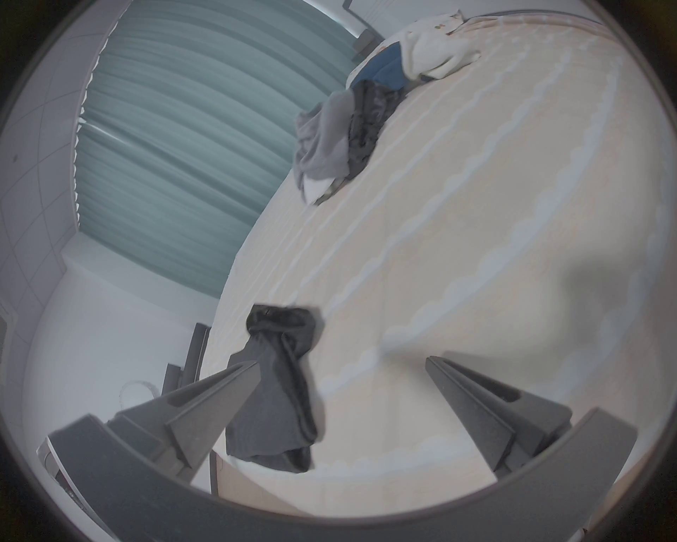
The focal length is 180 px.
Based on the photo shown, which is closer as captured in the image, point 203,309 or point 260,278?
point 260,278

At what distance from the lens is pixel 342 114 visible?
0.260 m

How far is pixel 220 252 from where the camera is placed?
188.1 cm

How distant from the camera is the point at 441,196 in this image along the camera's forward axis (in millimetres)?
142

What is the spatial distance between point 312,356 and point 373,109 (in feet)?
1.424

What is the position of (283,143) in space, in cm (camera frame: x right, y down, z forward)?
(-43.4, -101.7, 123.5)

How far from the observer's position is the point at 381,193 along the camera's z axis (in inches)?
8.36

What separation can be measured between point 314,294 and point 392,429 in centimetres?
17.4

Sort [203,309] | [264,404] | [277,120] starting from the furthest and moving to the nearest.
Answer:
1. [203,309]
2. [277,120]
3. [264,404]

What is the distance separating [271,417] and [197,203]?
6.468 ft

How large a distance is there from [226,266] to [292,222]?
6.651 ft

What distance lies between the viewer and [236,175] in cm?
134.2

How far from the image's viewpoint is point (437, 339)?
102 mm

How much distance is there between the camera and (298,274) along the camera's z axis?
30.0 centimetres

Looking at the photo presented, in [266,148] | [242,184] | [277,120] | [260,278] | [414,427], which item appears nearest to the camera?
[414,427]

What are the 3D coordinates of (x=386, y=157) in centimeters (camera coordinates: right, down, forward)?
(7.2, -16.8, 23.8)

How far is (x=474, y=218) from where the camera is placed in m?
0.112

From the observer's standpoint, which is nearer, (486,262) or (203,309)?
(486,262)

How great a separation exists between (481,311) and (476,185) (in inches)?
3.94

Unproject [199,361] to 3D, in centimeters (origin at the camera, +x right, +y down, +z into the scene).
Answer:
(-175.1, 113.7, 181.8)

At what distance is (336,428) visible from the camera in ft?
0.411

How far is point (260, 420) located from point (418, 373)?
0.217m

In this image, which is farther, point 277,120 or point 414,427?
point 277,120
